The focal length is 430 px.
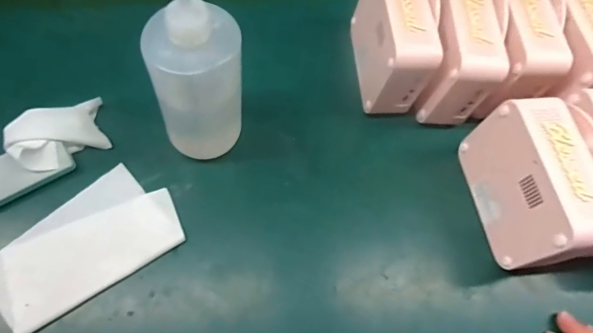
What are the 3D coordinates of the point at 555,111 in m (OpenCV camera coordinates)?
(0.205, -0.044, 0.375)

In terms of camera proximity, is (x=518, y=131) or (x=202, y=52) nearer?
(x=202, y=52)

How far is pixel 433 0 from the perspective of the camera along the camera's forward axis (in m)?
0.413

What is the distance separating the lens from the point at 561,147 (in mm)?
358

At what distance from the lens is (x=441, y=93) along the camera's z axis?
0.419m

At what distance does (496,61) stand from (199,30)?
10.12 inches

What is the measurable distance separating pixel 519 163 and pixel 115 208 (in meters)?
0.353

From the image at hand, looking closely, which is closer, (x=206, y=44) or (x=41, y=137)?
(x=206, y=44)

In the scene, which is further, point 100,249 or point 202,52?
point 100,249

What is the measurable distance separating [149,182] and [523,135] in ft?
1.077

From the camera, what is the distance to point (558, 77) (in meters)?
0.415

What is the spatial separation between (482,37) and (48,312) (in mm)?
447

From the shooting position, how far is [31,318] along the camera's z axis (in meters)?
0.336

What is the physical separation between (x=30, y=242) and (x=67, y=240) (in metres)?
0.034

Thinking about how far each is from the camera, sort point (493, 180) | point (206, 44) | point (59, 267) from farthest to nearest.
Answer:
point (493, 180) > point (59, 267) > point (206, 44)

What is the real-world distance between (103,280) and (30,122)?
0.559 ft

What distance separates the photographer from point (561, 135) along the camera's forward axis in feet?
1.192

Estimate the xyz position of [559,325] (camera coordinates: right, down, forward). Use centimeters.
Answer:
(21.7, 13.3, 39.4)

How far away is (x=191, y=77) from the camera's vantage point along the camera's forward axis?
12.78 inches

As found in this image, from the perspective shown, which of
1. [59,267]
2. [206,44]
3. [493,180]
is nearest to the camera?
[206,44]

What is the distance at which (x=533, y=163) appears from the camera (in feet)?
1.190

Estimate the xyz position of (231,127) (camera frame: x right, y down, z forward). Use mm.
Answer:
(-63, -37, 395)

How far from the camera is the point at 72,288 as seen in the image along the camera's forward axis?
1.153 ft
